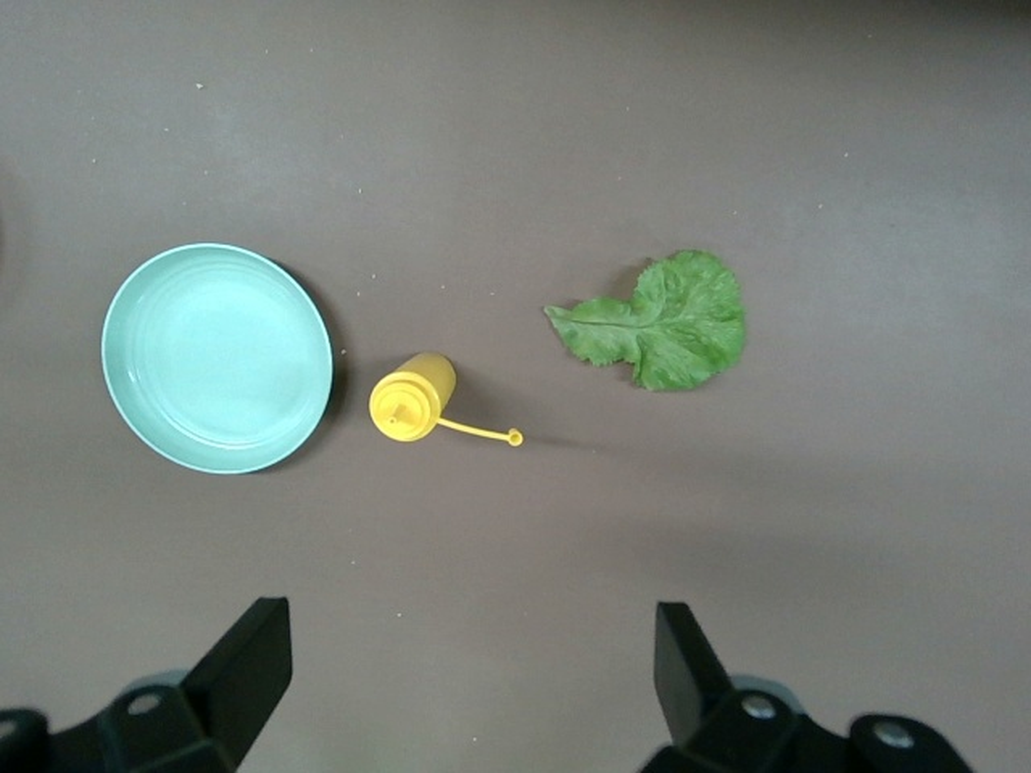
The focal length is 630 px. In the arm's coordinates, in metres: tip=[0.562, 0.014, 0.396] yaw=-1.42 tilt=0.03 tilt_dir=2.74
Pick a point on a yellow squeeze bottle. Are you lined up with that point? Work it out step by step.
Yellow squeeze bottle: pixel (409, 398)
Going straight down, the gripper lands at: (509, 393)
Offset right in the picture ~ -0.061 m
Offset up in the picture ~ 0.020 m
Picture right, in the arm's axes = (cos(yaw), sin(yaw)) = (cos(-1.42), sin(-1.42)) = (0.150, -0.989)
Picture up, in the arm's axes = (-sin(yaw), cos(yaw)) = (0.989, 0.150)
Move = offset right * picture right + offset up * picture up = -0.061 * (0.150, -0.989) + 0.020 * (0.989, 0.150) = (0.011, 0.063) m
Target = tip + move = (0.562, 0.014) + (0.011, 0.063) = (0.573, 0.077) m
Distance to move = sqrt(0.011**2 + 0.063**2) = 0.064 m
Lined up (within 0.02 m)? 0.064 >= 0.02, so no
